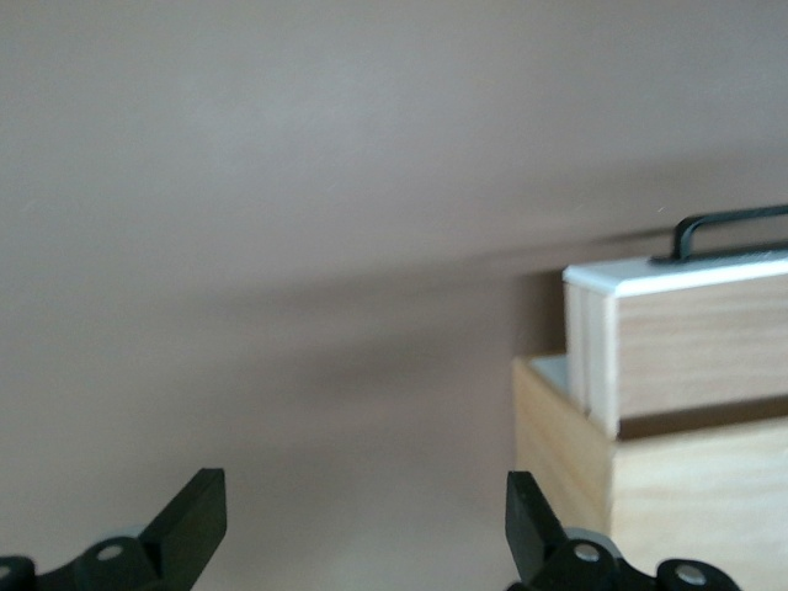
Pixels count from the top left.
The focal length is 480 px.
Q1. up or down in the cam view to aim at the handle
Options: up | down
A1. up

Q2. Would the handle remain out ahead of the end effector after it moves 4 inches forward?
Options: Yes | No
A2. Yes

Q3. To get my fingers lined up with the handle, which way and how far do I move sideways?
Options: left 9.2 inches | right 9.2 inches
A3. right 9.2 inches

